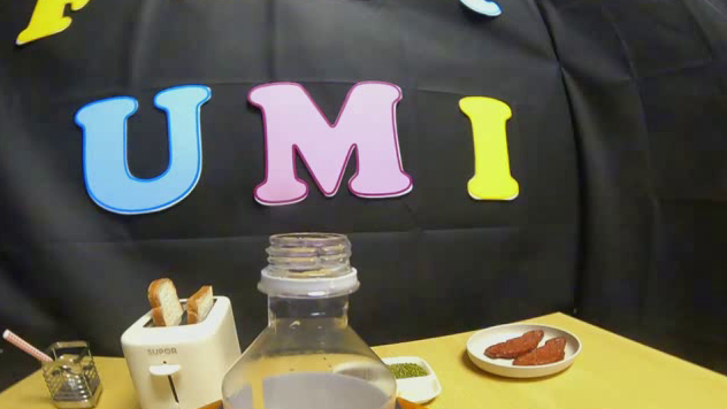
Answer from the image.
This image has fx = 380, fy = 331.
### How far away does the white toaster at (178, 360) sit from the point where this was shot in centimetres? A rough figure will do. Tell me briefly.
I'd say 33 cm.

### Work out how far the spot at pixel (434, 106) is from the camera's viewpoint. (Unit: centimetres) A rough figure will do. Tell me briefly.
Around 88 cm.

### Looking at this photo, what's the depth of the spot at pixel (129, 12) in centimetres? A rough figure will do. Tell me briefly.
It's 68 cm away.

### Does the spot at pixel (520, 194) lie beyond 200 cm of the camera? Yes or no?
No

